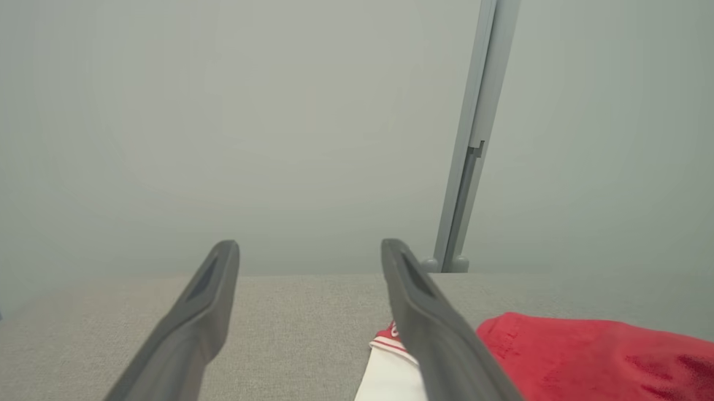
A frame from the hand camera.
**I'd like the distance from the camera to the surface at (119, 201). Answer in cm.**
63.6

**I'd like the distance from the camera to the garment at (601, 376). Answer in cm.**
24.5

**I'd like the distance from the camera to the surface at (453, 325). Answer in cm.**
7.4

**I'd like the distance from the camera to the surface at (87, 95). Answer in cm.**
56.9

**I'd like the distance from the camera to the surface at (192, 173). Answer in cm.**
65.2

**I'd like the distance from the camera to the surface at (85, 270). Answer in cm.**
66.0

